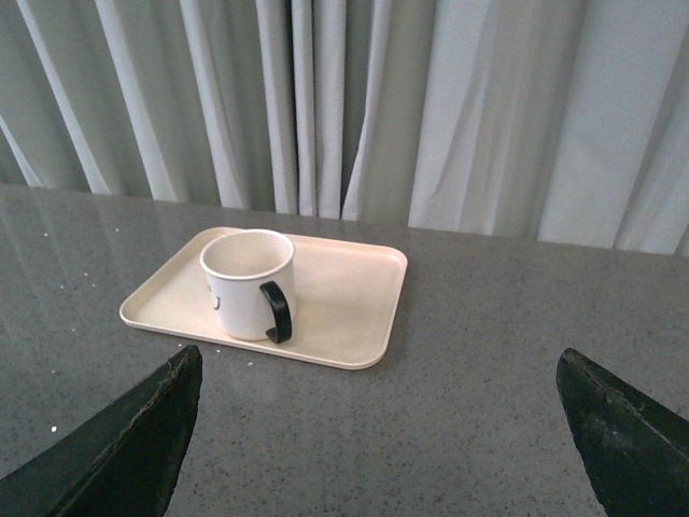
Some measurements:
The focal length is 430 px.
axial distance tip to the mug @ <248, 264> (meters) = 0.334
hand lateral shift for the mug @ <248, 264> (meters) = left 0.116
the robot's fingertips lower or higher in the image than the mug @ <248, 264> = lower
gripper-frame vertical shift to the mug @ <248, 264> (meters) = down 0.169
